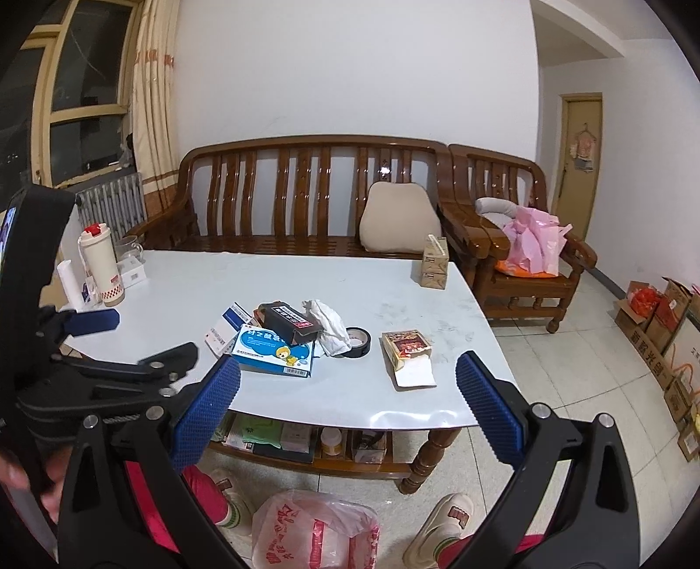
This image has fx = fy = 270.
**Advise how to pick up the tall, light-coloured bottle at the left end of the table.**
Grip it around the middle of its body and lift it straight up, keeping it upright.

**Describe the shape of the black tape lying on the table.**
A round ring

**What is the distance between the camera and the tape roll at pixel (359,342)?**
Approx. 41 cm.

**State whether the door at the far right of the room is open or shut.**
Shut

